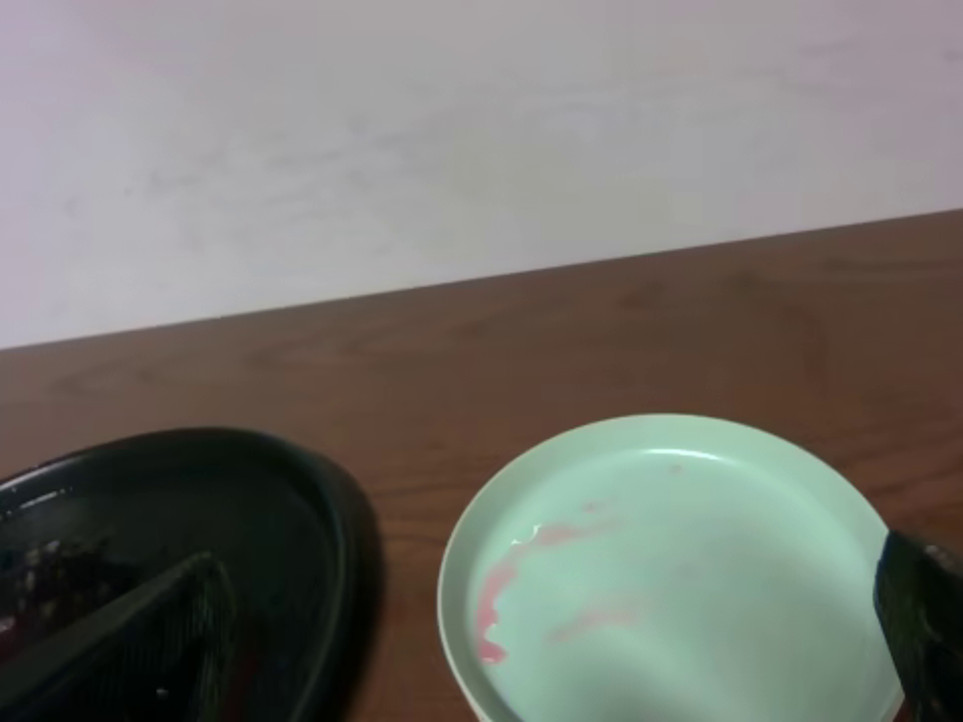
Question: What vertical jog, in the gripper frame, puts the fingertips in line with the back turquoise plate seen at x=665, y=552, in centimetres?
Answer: It's 12.8 centimetres down.

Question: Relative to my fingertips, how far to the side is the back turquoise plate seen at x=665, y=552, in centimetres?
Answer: Looks like 5.6 centimetres to the right.

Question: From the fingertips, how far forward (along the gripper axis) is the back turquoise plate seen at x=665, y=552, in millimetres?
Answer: 156 millimetres forward.

